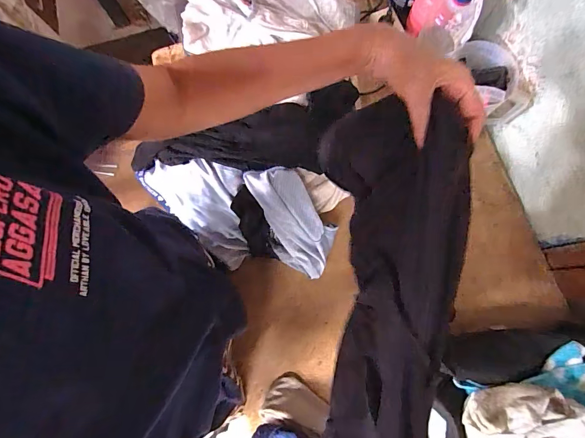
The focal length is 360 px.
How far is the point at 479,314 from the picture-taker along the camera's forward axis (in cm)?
68.4

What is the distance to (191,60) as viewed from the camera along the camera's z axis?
0.356 meters

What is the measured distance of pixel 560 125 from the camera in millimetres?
596

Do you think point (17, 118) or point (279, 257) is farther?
point (279, 257)

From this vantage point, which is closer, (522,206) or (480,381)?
(480,381)

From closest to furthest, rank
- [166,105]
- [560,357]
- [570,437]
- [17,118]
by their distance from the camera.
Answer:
[17,118] → [166,105] → [570,437] → [560,357]

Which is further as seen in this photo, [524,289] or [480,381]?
[524,289]

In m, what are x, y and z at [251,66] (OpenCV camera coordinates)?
(-0.041, -0.152, 0.353)

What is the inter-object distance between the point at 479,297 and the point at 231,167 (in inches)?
21.20

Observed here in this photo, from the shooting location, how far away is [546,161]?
639 millimetres

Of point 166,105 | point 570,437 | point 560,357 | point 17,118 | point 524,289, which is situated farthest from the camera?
point 524,289

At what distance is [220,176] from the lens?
62.9cm

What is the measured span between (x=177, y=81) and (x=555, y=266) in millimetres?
757

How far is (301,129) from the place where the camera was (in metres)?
0.598

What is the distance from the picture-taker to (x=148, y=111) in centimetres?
34.6

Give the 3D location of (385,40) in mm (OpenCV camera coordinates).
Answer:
(82, -158, 315)

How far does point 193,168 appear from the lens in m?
0.626

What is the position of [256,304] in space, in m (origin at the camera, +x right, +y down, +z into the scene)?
(-0.073, 0.174, 0.723)

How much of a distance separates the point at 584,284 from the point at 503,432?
0.311 meters

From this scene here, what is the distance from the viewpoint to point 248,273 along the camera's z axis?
73.3cm

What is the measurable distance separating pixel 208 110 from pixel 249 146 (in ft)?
0.797

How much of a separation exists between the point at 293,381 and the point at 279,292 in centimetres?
16.9

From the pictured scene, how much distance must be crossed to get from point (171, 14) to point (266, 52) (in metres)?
1.187
